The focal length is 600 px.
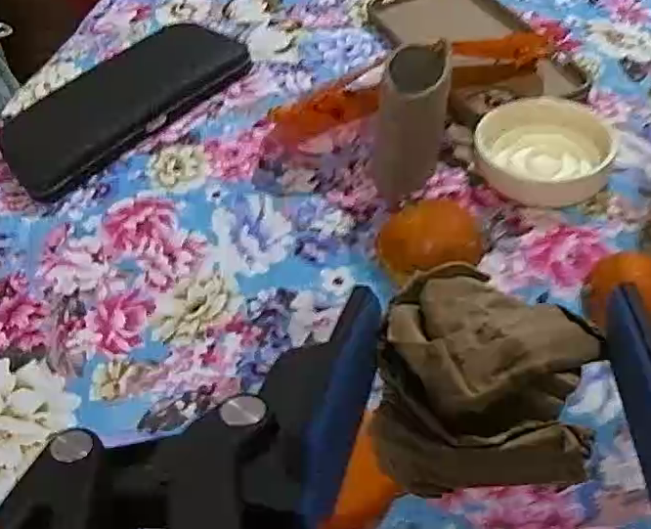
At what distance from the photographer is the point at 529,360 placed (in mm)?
107

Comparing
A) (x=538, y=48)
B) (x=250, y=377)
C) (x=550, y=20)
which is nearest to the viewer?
(x=250, y=377)

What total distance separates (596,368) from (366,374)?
0.352 feet

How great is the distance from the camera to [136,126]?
1.000 ft

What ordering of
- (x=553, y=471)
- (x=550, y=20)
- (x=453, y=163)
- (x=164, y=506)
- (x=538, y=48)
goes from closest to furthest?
(x=164, y=506) < (x=553, y=471) < (x=453, y=163) < (x=538, y=48) < (x=550, y=20)

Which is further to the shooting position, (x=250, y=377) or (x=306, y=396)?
(x=250, y=377)

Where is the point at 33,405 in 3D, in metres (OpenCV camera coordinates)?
(-0.111, 0.056, 0.204)

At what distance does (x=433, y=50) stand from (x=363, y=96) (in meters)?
0.061

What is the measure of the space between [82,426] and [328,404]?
0.472 feet

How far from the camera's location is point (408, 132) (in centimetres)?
23.1

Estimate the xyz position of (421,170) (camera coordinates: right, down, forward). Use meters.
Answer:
(0.041, -0.040, 0.251)

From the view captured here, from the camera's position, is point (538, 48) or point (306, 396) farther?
point (538, 48)

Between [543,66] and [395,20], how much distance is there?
4.03 inches

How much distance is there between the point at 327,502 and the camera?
83 mm

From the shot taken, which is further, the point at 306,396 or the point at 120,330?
the point at 120,330

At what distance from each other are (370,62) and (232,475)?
0.292 metres

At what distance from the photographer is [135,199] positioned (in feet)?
0.907

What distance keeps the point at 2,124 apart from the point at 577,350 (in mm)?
362

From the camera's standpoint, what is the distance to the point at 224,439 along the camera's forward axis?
0.080 m

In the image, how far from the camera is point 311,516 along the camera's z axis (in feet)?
0.249

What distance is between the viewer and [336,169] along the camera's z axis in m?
0.273

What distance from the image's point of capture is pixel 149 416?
0.198m

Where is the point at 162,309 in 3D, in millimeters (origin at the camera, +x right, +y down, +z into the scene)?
(-65, 19, 233)
